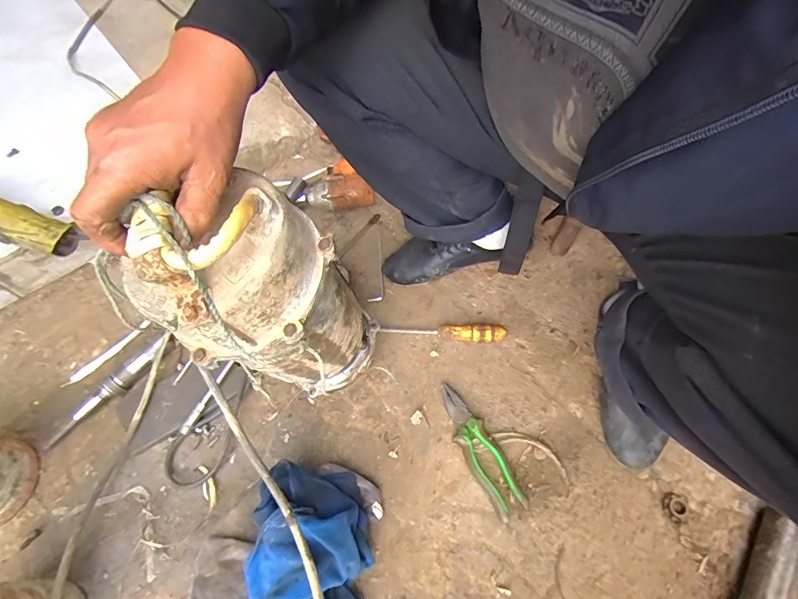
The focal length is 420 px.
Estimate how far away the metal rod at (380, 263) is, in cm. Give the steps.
Edge pixels: (379, 229), (367, 302)
Actual size across the line of sight ~ 13.4 cm
Size in pixels = sqrt((379 - 367)**2 + (302 - 229)**2) = 74 px
Distance from the camera = focal length * actual size / size in pixels = 420 * 13.4 / 74 = 76.1 cm
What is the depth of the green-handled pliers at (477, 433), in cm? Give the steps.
Edge pixels: (447, 383), (525, 507)
Actual size across the line of sight ~ 21.0 cm
Size in pixels = sqrt((525 - 447)**2 + (507 - 383)**2) = 146 px
Distance from the camera = focal length * actual size / size in pixels = 420 * 21.0 / 146 = 60.4 cm
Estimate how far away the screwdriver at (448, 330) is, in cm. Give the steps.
Edge pixels: (377, 331), (507, 331)
Actual size across the line of sight ~ 21.2 cm
Size in pixels = 507 - 377 = 130 px
Distance from the camera = focal length * actual size / size in pixels = 420 * 21.2 / 130 = 68.5 cm
